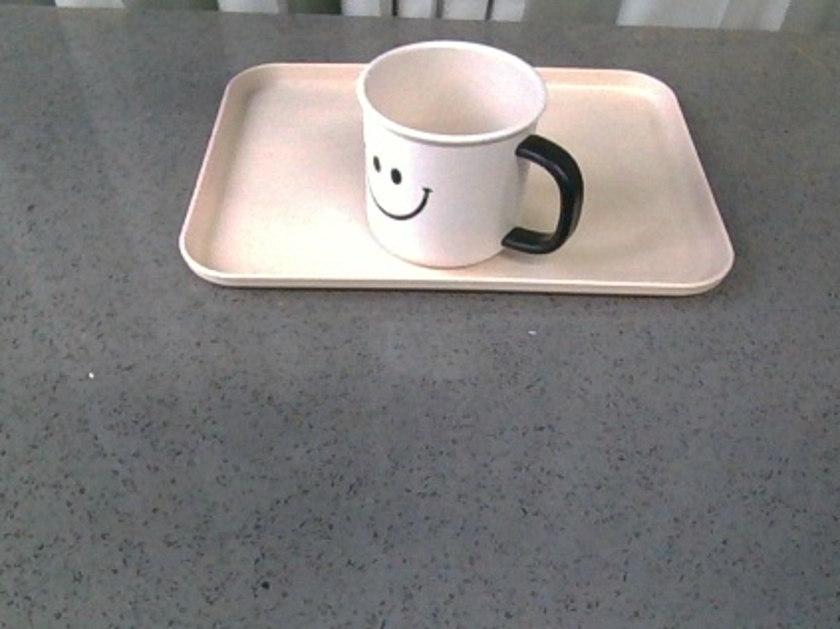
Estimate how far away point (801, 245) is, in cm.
46.2
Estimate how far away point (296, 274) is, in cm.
45.8
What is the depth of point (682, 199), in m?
0.490
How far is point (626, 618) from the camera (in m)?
0.315
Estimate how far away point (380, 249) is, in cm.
45.8
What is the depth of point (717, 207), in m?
0.467
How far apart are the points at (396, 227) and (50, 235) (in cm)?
20.8
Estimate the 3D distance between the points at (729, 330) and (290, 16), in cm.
43.7
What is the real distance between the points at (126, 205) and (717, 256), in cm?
35.4
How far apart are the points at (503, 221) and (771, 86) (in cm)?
29.2
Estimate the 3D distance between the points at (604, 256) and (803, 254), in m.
0.123
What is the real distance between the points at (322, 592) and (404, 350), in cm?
13.9
